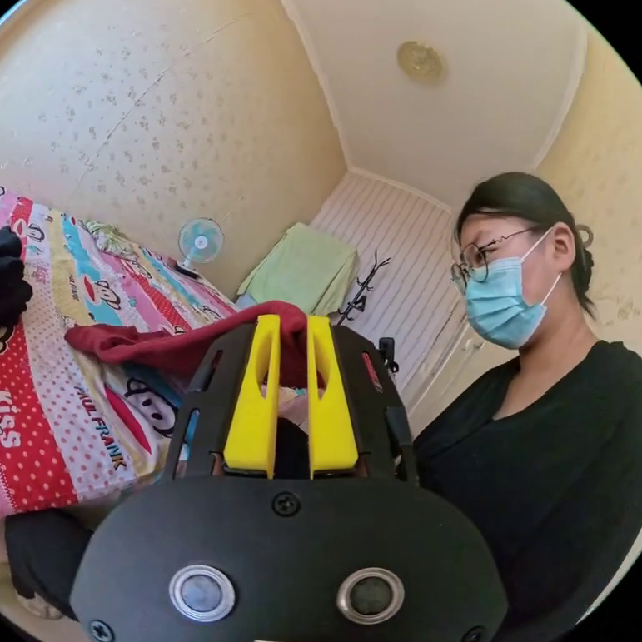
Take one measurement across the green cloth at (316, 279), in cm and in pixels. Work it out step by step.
Actual span ≈ 106.6 cm
Edges: (267, 256), (347, 293)
Apparent span = √((347 − 267)² + (293 − 256)²) = 88 px
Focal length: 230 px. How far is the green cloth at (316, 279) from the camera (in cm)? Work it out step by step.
Depth = focal length × actual span / apparent span = 230 × 106.6 / 88 = 278.6 cm
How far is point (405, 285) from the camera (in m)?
2.64
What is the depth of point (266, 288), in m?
2.71
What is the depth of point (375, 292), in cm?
272.1
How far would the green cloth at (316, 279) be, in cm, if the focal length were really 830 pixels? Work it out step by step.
Depth = focal length × actual span / apparent span = 830 × 106.6 / 88 = 1005.4 cm
